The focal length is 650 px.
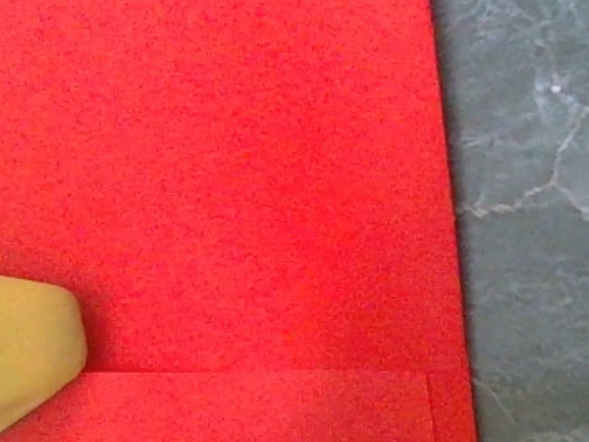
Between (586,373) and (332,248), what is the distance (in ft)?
0.120

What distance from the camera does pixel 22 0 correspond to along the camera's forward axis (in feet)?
0.452

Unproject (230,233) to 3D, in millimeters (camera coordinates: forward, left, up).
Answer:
(104, 10, -2)

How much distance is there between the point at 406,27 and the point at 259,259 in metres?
0.040

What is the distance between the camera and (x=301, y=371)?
0.095 meters

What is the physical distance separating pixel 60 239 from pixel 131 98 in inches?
1.21

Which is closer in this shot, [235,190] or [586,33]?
[586,33]

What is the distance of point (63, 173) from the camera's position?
0.125m

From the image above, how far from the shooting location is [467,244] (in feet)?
0.277

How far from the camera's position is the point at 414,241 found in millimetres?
87

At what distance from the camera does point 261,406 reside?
0.319ft

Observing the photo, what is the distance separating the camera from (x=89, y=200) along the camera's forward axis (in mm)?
121

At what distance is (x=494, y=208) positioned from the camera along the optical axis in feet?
0.270

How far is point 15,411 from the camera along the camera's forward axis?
0.099m

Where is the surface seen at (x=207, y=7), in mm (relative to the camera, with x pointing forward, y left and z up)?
(111, 15, 36)

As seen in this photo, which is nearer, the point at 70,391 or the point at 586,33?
the point at 586,33

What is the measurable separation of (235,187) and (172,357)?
0.031 meters

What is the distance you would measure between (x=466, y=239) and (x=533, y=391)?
21 millimetres

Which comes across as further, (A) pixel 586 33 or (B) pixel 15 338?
(B) pixel 15 338

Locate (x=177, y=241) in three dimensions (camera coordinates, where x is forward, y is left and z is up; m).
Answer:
(0.110, 0.020, -0.004)

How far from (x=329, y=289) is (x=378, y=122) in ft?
0.080
